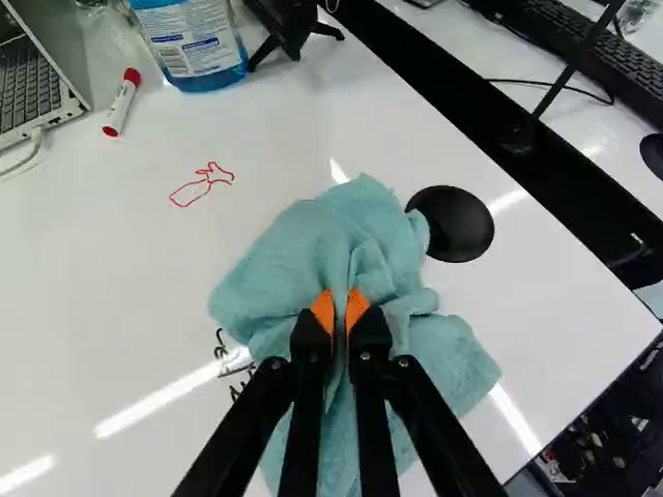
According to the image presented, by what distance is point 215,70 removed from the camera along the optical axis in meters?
0.315

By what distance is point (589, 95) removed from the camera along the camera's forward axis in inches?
12.37

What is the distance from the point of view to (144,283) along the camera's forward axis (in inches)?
9.15

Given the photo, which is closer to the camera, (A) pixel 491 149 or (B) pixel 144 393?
(B) pixel 144 393

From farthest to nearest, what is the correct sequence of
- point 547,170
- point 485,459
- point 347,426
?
point 547,170 → point 485,459 → point 347,426

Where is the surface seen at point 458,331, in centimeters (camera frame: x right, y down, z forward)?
(8.8, 5.6, 18.6)

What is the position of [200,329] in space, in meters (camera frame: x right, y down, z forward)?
(-0.123, 0.062, 0.215)

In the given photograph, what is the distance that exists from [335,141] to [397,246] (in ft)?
0.531

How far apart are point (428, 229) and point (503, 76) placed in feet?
0.905

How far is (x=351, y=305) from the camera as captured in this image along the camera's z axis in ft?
0.539

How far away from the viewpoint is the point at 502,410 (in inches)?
7.44

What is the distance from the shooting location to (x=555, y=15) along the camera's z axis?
1.137ft

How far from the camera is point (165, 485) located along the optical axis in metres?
0.172

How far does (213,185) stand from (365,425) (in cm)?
27.6

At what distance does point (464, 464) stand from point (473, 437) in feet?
0.434

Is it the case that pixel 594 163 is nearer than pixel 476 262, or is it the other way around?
pixel 476 262

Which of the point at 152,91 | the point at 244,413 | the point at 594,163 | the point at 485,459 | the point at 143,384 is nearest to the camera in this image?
the point at 244,413

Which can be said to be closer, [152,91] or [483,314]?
[483,314]

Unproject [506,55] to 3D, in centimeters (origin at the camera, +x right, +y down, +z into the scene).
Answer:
(23.8, -29.3, 34.8)

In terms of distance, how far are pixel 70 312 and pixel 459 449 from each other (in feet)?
1.050

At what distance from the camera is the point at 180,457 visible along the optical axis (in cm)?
17.9

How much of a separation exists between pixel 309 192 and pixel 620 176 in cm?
34.6

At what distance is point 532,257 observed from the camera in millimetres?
237
